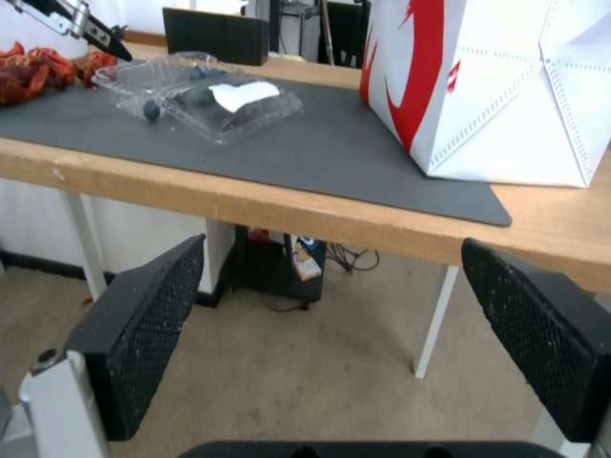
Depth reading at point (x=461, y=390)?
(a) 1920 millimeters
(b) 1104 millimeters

b

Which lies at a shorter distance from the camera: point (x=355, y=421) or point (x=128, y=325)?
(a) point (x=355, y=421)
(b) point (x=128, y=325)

b

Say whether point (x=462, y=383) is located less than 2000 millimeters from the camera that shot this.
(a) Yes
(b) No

a

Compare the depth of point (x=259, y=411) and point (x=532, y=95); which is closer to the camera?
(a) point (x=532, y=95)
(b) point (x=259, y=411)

a

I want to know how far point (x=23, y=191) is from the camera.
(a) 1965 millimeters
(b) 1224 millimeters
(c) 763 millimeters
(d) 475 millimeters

b

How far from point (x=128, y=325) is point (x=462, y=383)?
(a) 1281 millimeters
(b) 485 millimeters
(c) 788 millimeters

a

